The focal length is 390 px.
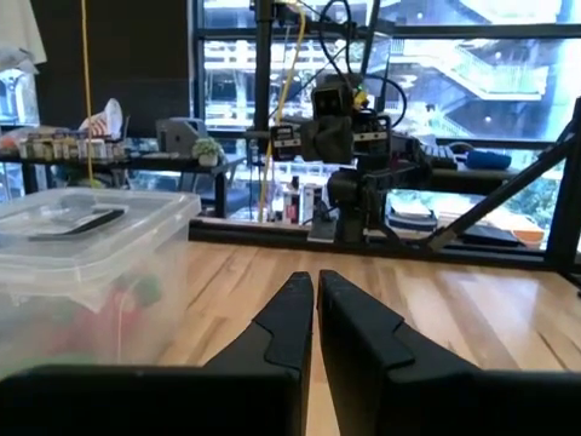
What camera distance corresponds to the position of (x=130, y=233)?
31.7 centimetres

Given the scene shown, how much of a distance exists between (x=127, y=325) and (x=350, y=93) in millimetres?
460

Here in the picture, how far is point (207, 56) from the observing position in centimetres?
358.2

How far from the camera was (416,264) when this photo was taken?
72.7 cm

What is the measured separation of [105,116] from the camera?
3401mm

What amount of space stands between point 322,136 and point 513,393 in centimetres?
54.9

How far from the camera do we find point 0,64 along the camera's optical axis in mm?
3868

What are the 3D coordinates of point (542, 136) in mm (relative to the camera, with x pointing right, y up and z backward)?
(2174, 706, -3490)

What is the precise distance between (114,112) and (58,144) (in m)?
1.221

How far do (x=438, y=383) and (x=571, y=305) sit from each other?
0.686 metres

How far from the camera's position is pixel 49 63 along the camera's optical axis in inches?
151.20

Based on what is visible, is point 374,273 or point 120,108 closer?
point 374,273

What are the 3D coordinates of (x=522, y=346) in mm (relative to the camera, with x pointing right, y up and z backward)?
(272, -152, -472)

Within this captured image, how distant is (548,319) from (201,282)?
0.496m

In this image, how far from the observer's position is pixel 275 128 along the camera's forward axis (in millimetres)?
630

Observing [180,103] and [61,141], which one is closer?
[61,141]

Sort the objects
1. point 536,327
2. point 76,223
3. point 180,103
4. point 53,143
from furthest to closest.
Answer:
point 180,103
point 53,143
point 536,327
point 76,223

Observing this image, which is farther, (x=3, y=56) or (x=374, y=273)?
(x=3, y=56)

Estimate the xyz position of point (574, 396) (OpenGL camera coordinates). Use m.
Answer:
(0.025, -0.016, -0.035)

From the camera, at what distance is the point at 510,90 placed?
3444 mm

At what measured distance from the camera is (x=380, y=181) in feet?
2.500

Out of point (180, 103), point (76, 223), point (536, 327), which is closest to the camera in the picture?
point (76, 223)

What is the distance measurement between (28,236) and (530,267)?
30.83 inches
